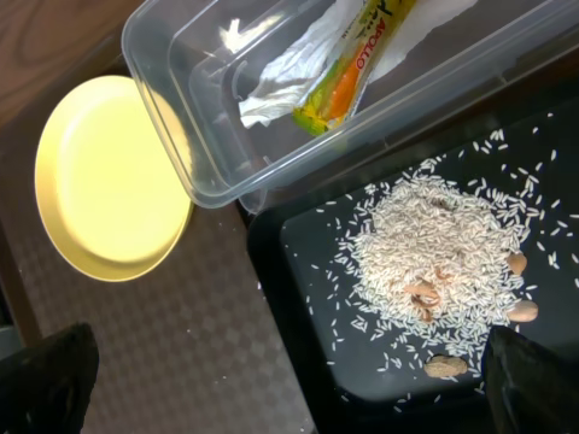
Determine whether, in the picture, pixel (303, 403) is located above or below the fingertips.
below
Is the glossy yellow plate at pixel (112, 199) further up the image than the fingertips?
yes
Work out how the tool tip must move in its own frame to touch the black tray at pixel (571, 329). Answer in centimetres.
right by 18.1 cm, down by 9.7 cm, forward by 12.3 cm
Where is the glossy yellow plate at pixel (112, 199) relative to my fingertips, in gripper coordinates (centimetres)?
left by 16.6 cm, down by 7.0 cm, forward by 27.2 cm
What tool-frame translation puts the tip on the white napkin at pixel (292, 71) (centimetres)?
right by 0.4 cm, up by 4.8 cm, forward by 23.0 cm
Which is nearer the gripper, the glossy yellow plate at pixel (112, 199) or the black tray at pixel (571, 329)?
the black tray
